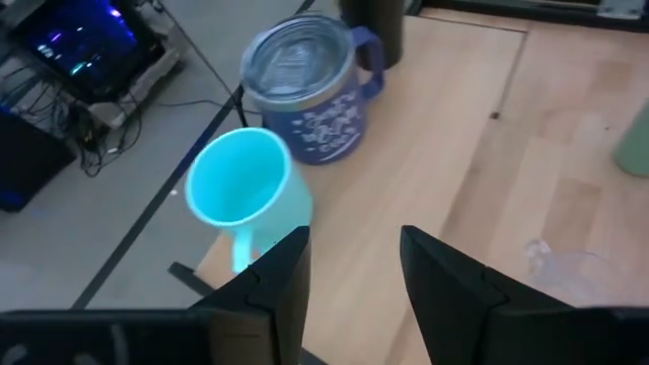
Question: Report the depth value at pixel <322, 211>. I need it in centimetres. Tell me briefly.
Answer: 32.3 centimetres, roughly.

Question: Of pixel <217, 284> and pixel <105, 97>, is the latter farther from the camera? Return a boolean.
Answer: true

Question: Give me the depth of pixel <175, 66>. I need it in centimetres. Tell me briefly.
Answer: Roughly 207.6 centimetres.

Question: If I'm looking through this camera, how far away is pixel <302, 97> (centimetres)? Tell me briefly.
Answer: It's 26.3 centimetres away.

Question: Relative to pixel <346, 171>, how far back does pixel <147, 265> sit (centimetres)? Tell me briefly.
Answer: by 113.0 centimetres

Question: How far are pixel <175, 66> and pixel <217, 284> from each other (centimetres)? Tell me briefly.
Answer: Around 214.0 centimetres, point to point.

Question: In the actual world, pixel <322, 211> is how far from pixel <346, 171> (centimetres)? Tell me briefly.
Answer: It comes to 4.8 centimetres.

